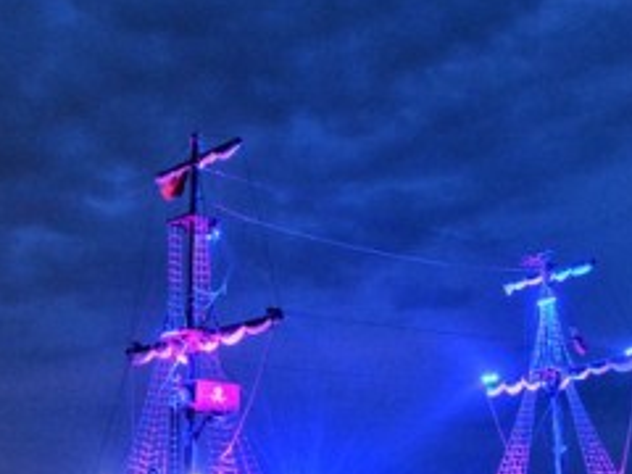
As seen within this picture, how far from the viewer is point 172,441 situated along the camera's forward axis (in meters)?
65.6

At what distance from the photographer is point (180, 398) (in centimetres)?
6356

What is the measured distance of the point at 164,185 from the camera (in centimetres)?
6663

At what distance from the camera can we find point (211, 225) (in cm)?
6682

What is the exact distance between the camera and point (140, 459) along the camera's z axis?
67948mm
